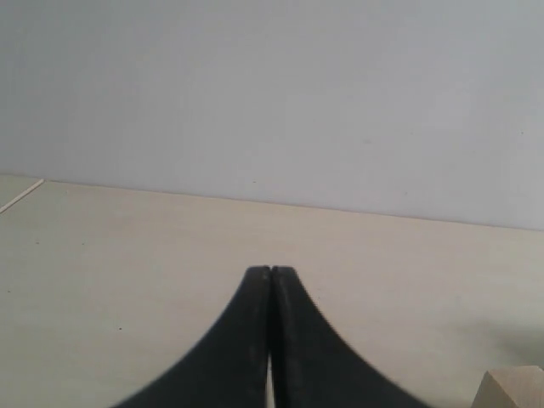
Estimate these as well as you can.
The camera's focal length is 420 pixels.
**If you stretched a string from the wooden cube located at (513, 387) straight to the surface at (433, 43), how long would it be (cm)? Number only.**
44.6

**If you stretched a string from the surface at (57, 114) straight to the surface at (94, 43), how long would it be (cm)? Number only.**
13.2

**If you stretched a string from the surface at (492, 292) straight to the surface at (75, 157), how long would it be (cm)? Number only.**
63.8

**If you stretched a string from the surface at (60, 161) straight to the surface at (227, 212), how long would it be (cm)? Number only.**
29.0

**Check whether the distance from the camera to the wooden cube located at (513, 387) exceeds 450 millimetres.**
no

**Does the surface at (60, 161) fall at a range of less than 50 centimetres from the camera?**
no

